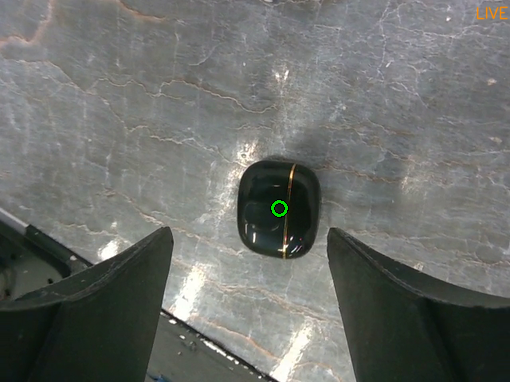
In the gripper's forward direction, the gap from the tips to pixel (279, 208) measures 1.5 centimeters.
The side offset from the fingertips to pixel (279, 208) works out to 1.5 centimeters right.
